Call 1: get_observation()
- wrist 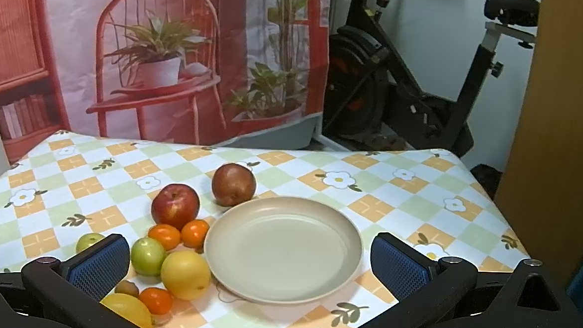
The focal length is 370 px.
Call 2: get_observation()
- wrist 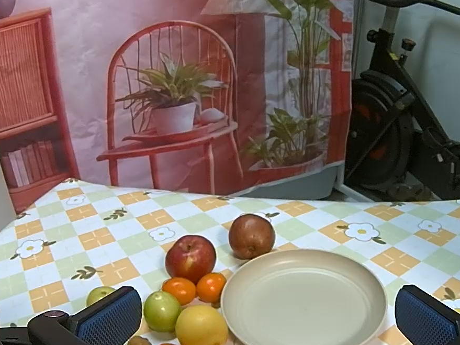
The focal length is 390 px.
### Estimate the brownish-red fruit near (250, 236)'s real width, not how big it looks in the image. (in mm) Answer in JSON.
{"estimate_mm": 64}

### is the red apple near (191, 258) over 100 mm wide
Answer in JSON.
{"estimate": false}

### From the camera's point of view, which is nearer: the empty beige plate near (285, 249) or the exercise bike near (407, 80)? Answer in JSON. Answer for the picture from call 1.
{"estimate": "empty beige plate"}

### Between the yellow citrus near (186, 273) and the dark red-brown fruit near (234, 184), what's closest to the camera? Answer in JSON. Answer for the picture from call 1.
{"estimate": "yellow citrus"}

